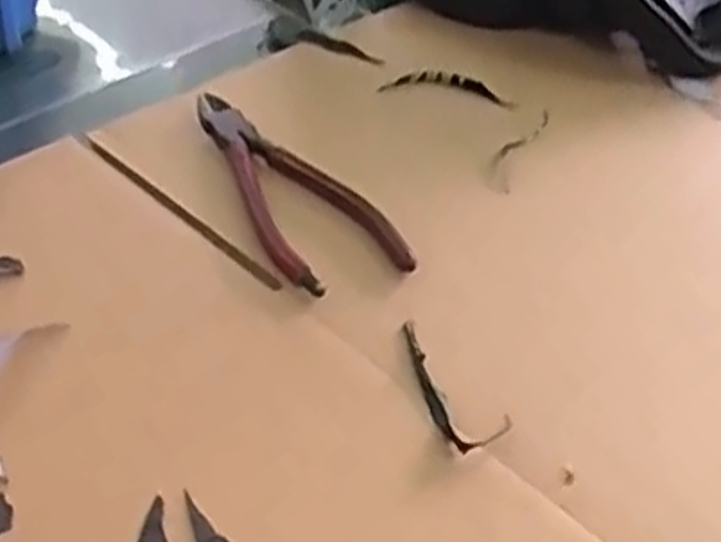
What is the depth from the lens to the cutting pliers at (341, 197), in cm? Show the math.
Edges: (197, 113), (416, 267)
True size parallel to the image plane ≈ 12.6 cm
Size in pixels = sqrt((416 - 197)^2 + (267 - 113)^2) = 268 px
Focal length ≈ 1060 px
Distance = focal length * true size / size in pixels = 1060 * 12.6 / 268 = 49.8 cm
